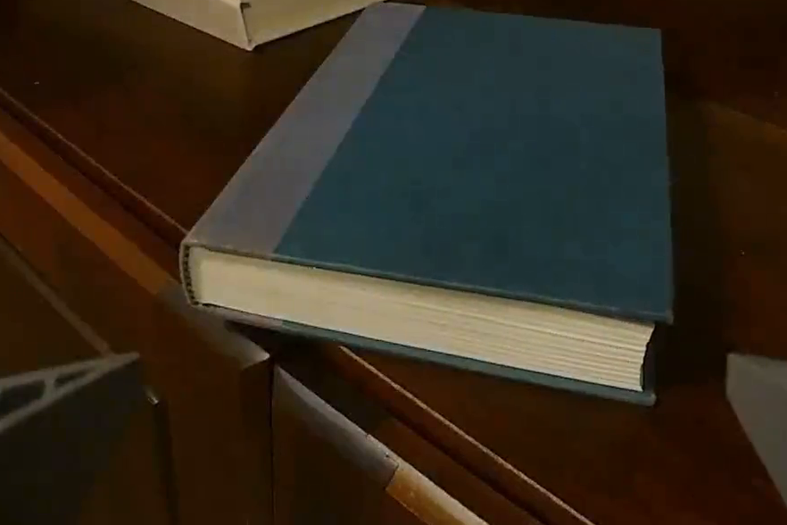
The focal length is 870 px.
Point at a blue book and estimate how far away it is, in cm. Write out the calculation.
Position in the image: (455, 200)
Endpoints: (259, 145), (670, 219)
Size in the image = √((670 - 259)² + (219 - 145)²) = 418 px
True size ≈ 16.0 cm
Depth = focal length · true size / size in the image = 870 · 16.0 / 418 = 33.3 cm
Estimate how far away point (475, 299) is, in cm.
27.4
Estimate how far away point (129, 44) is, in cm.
49.1
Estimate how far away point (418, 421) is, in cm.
27.3
